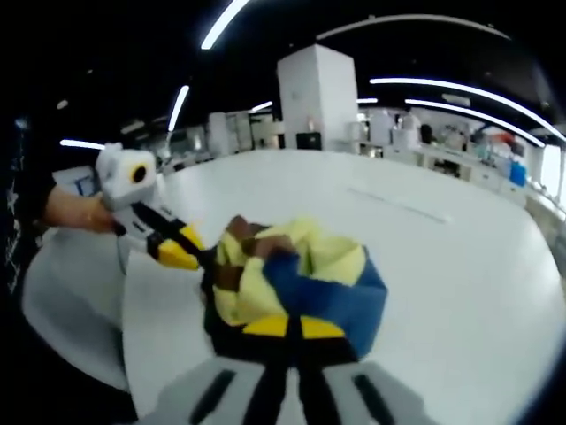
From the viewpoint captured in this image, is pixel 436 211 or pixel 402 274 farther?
pixel 436 211

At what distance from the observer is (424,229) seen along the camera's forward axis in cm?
28.5

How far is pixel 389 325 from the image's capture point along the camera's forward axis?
146mm

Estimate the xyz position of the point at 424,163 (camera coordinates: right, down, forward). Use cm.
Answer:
(215.0, -106.5, 224.5)

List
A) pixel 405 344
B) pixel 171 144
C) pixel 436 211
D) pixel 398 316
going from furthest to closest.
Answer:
pixel 171 144, pixel 436 211, pixel 398 316, pixel 405 344

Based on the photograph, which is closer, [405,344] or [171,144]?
[405,344]

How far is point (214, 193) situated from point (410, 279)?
60.6 centimetres

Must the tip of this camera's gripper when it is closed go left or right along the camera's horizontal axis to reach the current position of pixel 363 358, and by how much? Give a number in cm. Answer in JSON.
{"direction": "right", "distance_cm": 5.3}

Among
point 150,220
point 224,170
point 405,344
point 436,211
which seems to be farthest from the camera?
point 224,170

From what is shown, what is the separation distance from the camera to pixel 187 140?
15.789 feet

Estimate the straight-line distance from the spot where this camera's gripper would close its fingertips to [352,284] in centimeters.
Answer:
4.8

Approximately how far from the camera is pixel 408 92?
3.872 metres

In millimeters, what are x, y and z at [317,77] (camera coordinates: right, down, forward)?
(427, -2335, 2104)

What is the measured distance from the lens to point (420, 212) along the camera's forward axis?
1.139ft

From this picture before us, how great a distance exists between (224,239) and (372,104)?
720.2cm

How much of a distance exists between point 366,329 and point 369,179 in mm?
564

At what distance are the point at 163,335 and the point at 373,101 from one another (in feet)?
23.548

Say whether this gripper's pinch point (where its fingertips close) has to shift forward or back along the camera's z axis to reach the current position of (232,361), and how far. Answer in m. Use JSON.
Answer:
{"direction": "back", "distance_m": 0.071}

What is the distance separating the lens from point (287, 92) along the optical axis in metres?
2.627

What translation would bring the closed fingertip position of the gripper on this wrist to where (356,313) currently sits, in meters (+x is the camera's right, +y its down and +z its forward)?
(0.035, 0.003, -0.014)

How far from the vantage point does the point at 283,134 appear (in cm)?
329.5

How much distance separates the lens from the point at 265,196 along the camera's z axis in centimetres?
50.0

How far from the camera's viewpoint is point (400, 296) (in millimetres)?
174

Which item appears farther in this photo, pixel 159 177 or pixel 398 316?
pixel 159 177

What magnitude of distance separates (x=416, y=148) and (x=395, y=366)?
263.4 cm

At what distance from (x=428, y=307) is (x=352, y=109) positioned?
3.546 metres

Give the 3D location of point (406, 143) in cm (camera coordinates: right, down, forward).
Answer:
(143.1, -106.2, 177.6)
